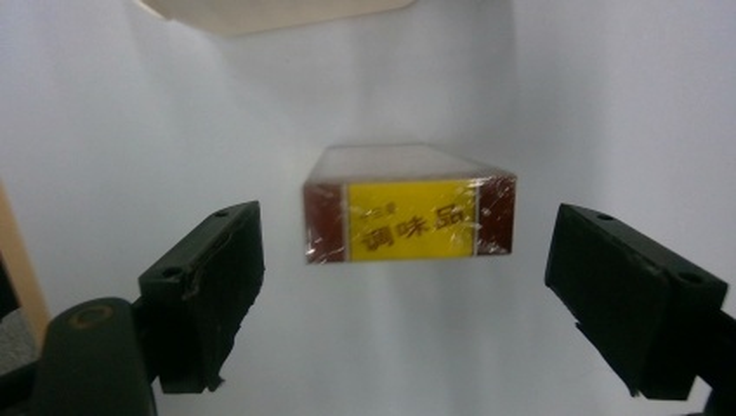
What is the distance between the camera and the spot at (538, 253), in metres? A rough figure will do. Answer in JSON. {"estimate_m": 0.24}
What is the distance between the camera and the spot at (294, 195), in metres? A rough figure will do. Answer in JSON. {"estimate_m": 0.22}
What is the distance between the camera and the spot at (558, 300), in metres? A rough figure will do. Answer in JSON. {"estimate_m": 0.25}
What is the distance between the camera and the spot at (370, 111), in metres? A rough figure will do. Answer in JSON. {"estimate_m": 0.22}
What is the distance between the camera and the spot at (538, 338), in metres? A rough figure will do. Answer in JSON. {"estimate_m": 0.26}
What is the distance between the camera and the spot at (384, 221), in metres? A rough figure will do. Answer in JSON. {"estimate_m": 0.10}
